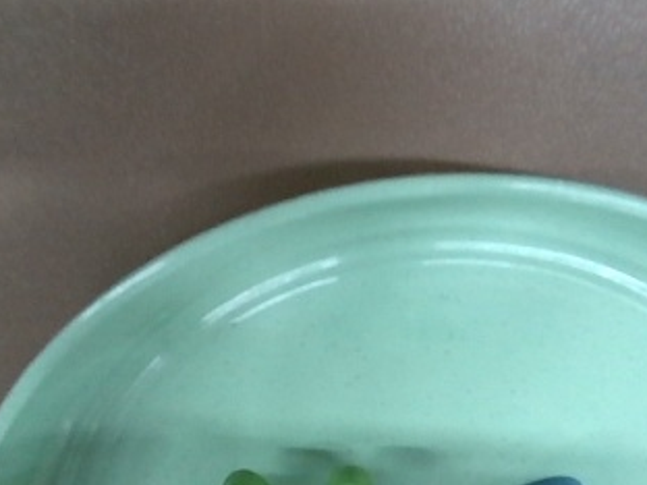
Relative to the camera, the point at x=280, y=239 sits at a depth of 138 mm.
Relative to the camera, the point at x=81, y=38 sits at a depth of 149 mm.
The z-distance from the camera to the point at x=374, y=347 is 158 mm.
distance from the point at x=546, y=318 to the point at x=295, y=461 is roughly 59 mm
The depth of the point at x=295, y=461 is 167 mm.
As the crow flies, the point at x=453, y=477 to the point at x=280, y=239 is 67 mm.
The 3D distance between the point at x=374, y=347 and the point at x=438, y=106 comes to 48 mm.
